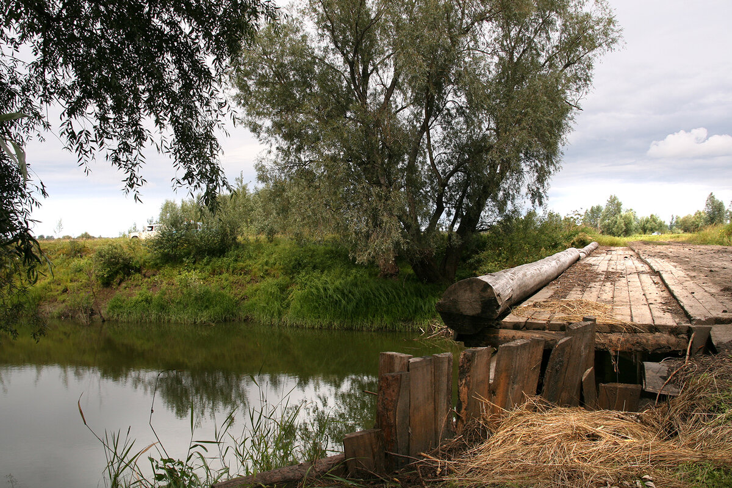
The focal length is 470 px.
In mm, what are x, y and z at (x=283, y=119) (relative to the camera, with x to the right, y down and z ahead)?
(-2178, -3270, 12312)

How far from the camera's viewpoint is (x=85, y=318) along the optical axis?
15445 millimetres

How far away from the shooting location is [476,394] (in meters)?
2.71

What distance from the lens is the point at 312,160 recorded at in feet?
39.2

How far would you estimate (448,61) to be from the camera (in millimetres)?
11750

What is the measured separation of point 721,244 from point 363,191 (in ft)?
45.7

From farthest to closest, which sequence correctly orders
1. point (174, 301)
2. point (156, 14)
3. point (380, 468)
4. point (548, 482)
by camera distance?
point (174, 301) → point (156, 14) → point (380, 468) → point (548, 482)

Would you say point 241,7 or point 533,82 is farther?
point 533,82

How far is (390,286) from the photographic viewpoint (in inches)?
540

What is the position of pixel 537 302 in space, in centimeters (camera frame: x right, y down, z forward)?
(157, 53, 428)

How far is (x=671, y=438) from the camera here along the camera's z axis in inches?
93.7

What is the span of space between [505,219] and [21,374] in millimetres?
12260

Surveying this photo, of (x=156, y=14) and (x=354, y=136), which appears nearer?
(x=156, y=14)

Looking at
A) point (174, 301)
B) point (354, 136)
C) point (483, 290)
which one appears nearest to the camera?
point (483, 290)

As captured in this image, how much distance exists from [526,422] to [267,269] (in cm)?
1513

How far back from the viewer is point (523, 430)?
2.53 metres

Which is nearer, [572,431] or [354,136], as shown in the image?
[572,431]

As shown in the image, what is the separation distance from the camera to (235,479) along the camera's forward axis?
96.7 inches

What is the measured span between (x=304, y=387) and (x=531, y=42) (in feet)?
36.2

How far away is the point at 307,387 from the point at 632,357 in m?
5.39

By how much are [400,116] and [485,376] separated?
11.1m

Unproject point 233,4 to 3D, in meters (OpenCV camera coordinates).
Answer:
(-1.57, -2.85, 5.55)

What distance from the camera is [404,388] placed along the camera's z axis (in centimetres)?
247
